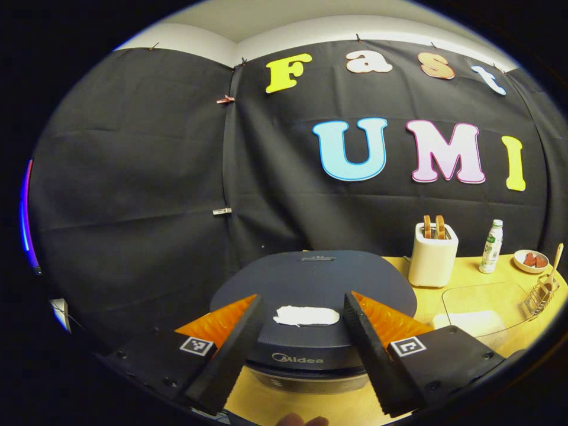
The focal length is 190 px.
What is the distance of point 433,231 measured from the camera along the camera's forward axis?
425 mm

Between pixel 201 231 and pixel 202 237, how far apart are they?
0.118 feet

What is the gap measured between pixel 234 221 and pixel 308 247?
16.74 inches

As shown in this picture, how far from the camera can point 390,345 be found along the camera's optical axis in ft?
0.182

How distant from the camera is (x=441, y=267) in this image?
0.352 meters

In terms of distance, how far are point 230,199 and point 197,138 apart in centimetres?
41.0

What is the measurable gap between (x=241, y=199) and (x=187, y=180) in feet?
1.027

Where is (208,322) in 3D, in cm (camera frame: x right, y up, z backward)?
(-5.0, -7.7, -9.3)

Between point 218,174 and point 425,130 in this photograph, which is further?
point 218,174

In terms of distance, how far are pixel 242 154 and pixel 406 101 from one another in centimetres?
87.1

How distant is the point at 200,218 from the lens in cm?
86.0

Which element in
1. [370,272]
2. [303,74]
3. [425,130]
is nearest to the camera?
[370,272]

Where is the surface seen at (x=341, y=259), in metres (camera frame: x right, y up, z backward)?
(0.095, -0.090, -0.300)

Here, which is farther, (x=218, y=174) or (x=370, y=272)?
(x=218, y=174)

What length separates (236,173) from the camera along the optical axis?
0.986m

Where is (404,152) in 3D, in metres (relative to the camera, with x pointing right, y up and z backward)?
(0.483, 0.284, -0.619)

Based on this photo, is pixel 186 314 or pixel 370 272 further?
pixel 186 314

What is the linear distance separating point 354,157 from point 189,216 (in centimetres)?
79.3

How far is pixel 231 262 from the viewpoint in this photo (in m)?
0.990

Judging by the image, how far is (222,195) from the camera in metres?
0.971

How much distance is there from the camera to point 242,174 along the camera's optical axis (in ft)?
3.206

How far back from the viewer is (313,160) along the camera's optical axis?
0.807 meters

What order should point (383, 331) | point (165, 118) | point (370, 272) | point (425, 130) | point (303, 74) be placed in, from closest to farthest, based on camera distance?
point (383, 331) → point (370, 272) → point (425, 130) → point (165, 118) → point (303, 74)
